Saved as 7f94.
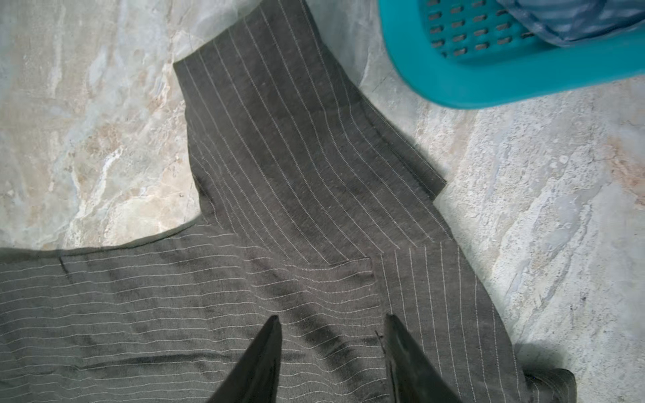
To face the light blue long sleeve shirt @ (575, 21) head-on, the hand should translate 6.3 inches right and 4.7 inches up.
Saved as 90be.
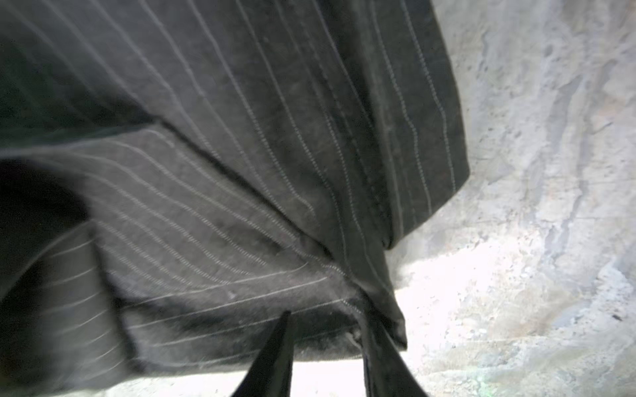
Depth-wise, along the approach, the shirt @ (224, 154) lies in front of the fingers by 0.6 inches.
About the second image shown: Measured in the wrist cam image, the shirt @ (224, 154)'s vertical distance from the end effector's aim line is 2.5 inches up.
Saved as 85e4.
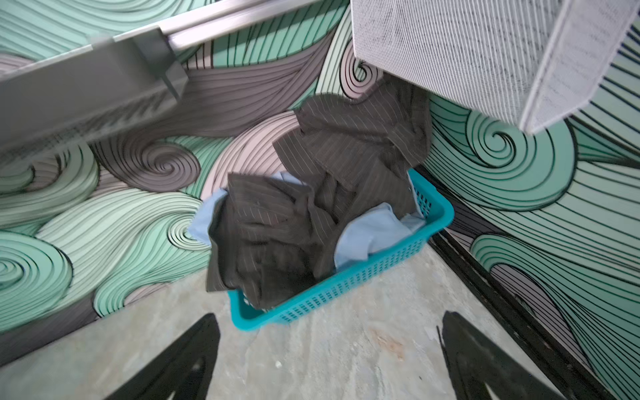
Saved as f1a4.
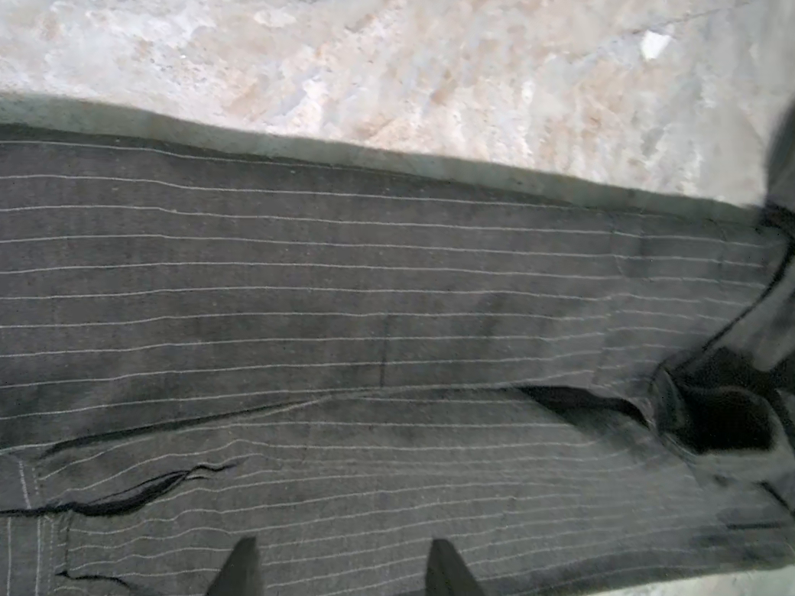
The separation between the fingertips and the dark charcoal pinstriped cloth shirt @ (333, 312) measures 6.4 inches.
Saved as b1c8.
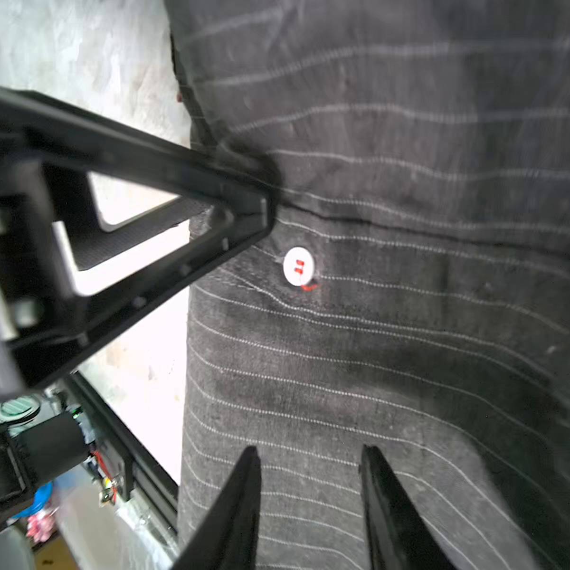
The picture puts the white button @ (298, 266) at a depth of 4.6 inches.
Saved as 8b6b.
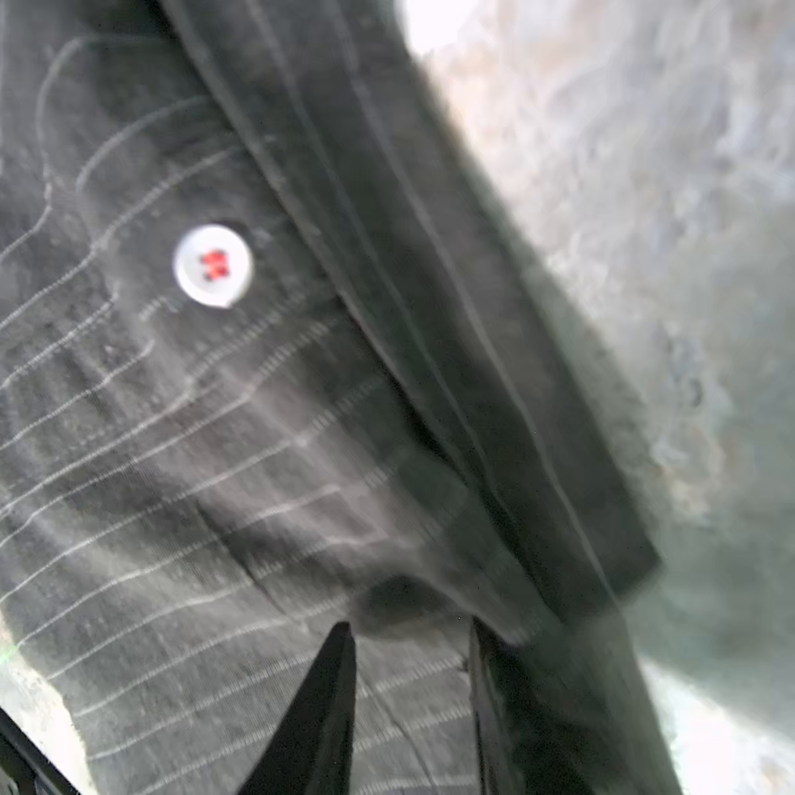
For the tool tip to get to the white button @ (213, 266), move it 1.3 inches left, 2.8 inches up and 0.8 inches forward.
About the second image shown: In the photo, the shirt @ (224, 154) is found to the left of the gripper.
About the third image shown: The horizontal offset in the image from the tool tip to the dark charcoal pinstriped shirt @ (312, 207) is 0.8 inches left.
